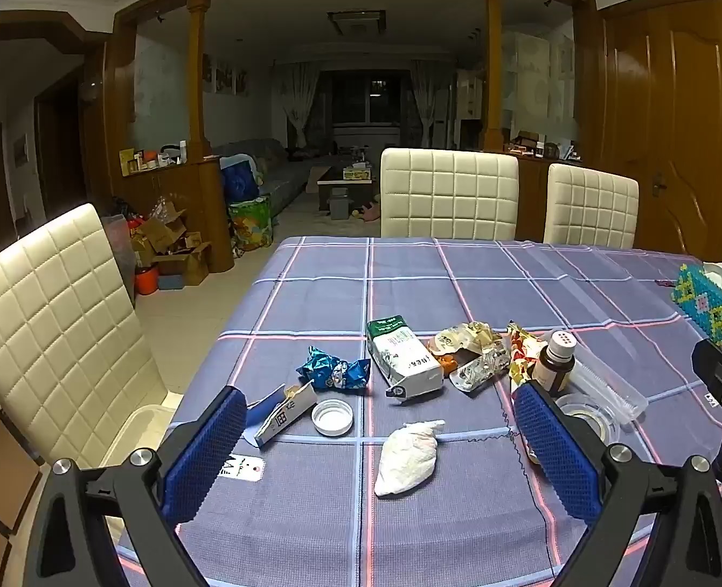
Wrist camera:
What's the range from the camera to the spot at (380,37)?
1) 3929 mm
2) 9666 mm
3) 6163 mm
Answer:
1
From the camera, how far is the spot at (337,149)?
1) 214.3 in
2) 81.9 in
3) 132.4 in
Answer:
1
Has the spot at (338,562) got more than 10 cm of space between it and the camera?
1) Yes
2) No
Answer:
1
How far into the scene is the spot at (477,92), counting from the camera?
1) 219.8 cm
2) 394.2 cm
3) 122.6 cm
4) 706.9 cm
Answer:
2
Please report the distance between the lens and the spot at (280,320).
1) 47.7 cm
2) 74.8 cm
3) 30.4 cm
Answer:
1
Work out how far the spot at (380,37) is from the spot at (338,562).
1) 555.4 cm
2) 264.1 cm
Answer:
1
